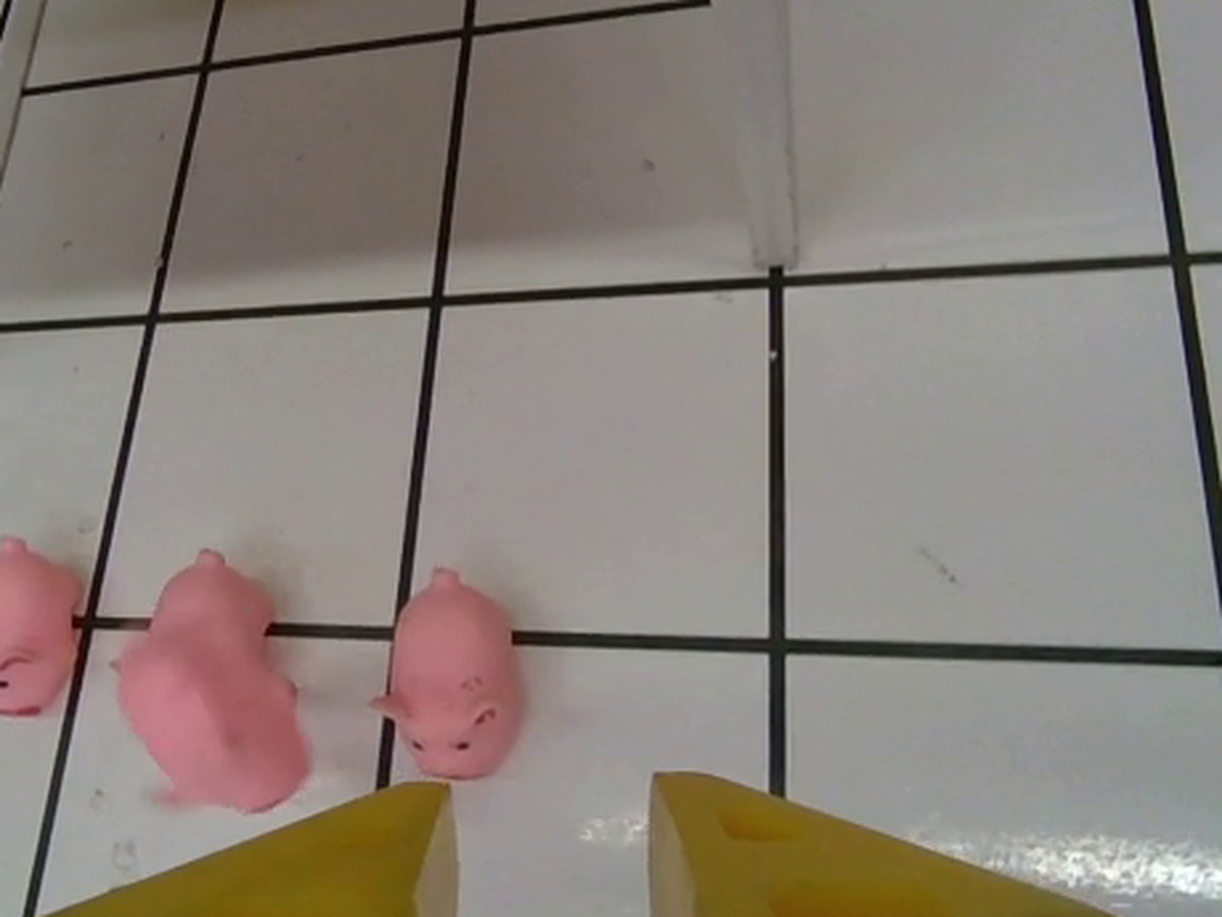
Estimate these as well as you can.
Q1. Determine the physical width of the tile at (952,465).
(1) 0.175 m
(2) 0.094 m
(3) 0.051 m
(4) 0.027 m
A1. 2

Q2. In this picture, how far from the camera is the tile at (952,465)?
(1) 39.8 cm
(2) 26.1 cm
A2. 2

